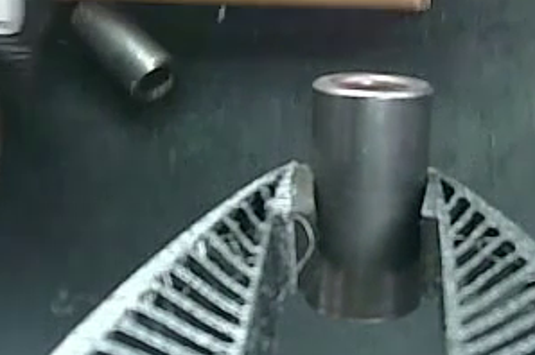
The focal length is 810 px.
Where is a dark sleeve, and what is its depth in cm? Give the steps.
Pixel: (370, 137)
Endpoints: (315, 192), (422, 199)
Span in pixels = sqrt((422 - 315)^2 + (199 - 192)^2) = 107 px
True span ≈ 1.7 cm
Distance from the camera = focal length * true span / span in pixels = 810 * 1.7 / 107 = 12.9 cm
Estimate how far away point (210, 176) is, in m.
0.25
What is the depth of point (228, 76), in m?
0.27
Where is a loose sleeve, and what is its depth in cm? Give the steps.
Pixel: (135, 60)
Endpoints: (76, 4), (166, 94)
Span in pixels = sqrt((166 - 76)^2 + (94 - 4)^2) = 127 px
True span ≈ 4.0 cm
Distance from the camera = focal length * true span / span in pixels = 810 * 4.0 / 127 = 25.5 cm
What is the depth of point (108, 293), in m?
0.24
